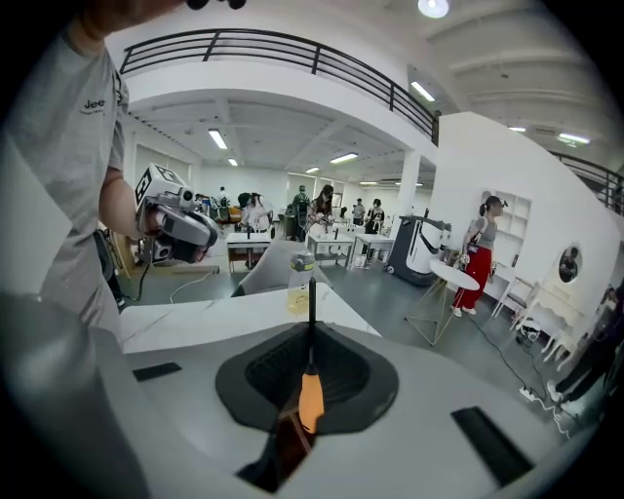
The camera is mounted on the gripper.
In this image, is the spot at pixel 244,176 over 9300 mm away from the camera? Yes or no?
No.

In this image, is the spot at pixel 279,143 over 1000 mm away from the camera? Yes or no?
Yes.

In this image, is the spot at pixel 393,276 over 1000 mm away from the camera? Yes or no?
Yes.

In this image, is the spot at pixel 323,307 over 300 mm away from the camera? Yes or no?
Yes.

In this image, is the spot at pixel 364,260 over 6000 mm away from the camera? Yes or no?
No.

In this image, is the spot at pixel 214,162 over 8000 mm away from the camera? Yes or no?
No.

